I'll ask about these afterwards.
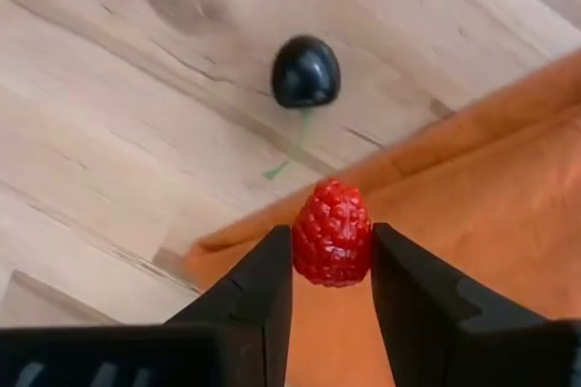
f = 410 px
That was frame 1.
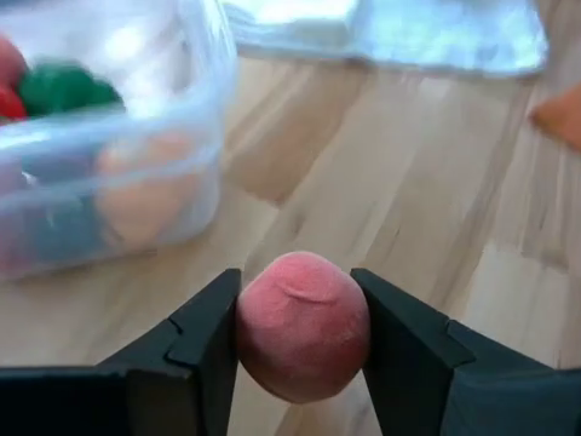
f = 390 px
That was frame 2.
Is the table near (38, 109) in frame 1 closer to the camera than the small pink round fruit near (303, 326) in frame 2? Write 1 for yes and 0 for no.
0

